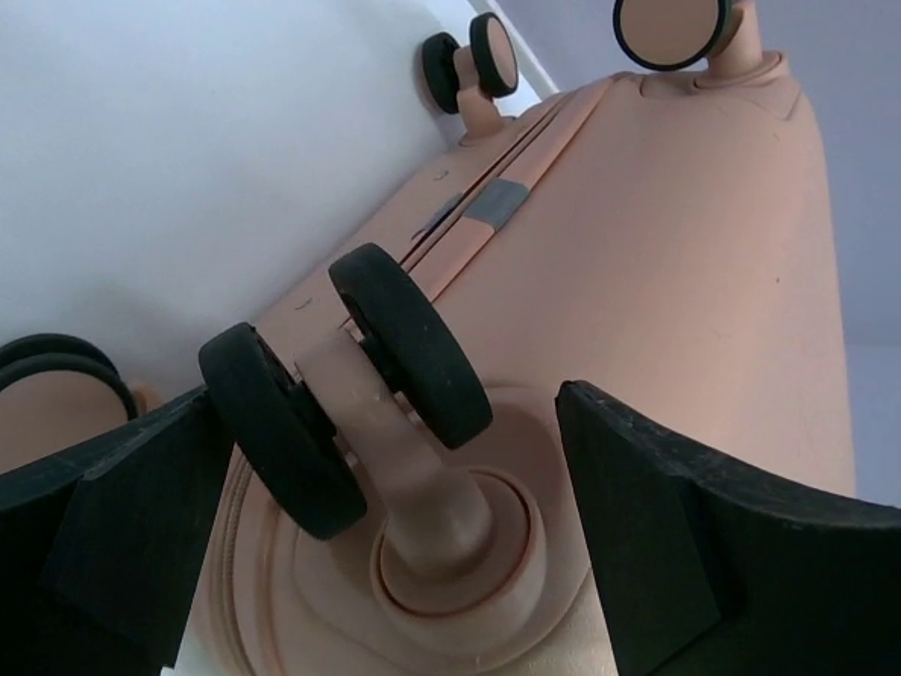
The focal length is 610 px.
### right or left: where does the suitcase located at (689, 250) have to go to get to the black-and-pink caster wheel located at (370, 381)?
Left

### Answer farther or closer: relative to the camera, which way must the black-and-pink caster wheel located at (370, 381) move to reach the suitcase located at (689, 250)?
Farther

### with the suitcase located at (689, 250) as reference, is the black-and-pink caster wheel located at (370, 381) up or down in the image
Down

